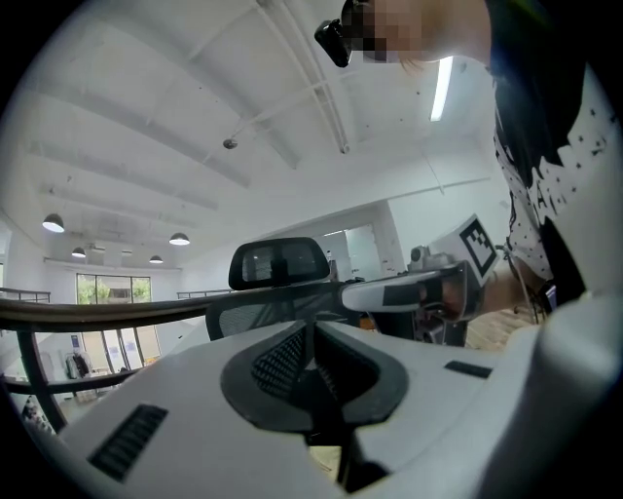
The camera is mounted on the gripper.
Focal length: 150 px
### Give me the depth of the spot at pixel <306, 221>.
303.5 centimeters

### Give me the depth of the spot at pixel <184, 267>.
521.7 centimeters

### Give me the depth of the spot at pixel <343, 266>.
466.0 centimeters

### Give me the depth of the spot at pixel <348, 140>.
240.8 centimeters

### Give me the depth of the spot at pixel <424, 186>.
209.1 centimeters

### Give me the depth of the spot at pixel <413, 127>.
201.8 centimeters

